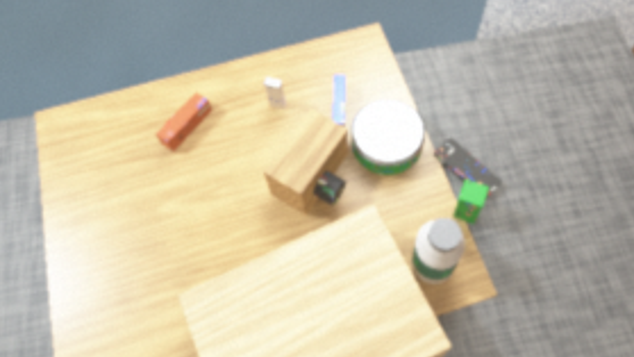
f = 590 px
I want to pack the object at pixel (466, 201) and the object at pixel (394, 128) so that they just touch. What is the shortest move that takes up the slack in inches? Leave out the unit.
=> 2.5
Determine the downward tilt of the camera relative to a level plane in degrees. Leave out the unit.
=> 66
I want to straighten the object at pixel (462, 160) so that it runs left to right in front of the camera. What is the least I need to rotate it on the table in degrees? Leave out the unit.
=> 49
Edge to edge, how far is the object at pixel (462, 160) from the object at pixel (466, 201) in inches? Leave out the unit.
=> 0.3
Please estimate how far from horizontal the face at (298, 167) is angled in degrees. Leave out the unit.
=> 0
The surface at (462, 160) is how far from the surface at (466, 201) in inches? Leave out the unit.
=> 3.2
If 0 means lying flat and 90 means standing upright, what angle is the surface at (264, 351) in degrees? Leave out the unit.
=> 0
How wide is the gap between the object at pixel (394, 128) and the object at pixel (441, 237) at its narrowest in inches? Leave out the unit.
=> 3.3
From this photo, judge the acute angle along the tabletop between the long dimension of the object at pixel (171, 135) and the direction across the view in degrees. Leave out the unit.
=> 54
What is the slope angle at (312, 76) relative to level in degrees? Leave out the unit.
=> 0
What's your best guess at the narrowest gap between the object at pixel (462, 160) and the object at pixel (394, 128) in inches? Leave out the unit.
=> 0.5
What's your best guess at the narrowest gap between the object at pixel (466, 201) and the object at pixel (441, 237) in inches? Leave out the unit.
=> 1.3
